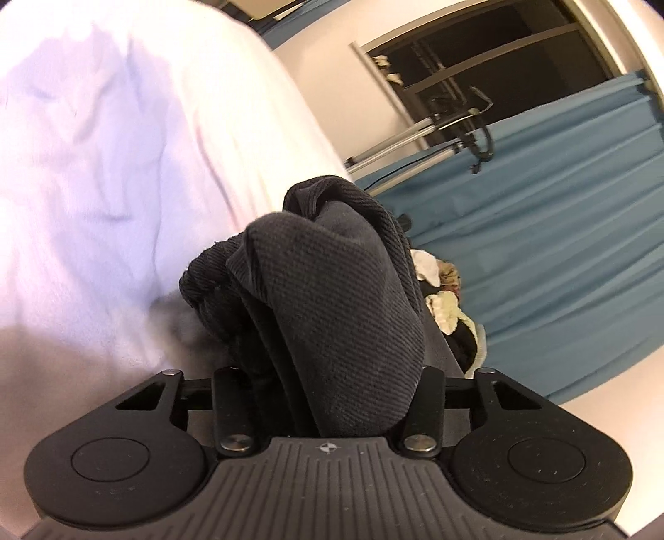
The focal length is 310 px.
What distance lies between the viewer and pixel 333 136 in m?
1.481

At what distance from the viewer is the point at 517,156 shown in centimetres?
118.9

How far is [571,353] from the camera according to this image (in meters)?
1.412

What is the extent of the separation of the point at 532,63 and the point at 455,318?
1.448m

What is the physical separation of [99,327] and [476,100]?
125.0 cm

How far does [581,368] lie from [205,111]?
2.198 meters

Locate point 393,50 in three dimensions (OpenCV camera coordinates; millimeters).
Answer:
(362, -1257, 1349)

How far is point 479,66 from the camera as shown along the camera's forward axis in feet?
4.008

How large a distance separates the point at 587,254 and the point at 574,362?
69.0 cm

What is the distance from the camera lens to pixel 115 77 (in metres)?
0.159

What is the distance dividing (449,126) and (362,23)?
823mm

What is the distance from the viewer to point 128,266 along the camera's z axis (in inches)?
5.16

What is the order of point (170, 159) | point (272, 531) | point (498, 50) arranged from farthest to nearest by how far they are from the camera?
point (498, 50)
point (170, 159)
point (272, 531)

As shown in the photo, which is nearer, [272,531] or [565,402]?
[272,531]

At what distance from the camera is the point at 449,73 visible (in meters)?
1.289

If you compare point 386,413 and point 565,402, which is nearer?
point 386,413

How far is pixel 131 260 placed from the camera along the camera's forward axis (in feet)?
0.440

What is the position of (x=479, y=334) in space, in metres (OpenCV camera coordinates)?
(0.709, 0.257, 1.322)

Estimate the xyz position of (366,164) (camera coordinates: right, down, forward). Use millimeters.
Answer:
(165, -486, 1261)

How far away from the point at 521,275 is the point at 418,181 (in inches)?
28.43

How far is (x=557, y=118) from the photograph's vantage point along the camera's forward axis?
1025 mm

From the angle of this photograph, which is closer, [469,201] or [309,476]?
[309,476]

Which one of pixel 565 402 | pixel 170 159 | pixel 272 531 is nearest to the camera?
pixel 272 531
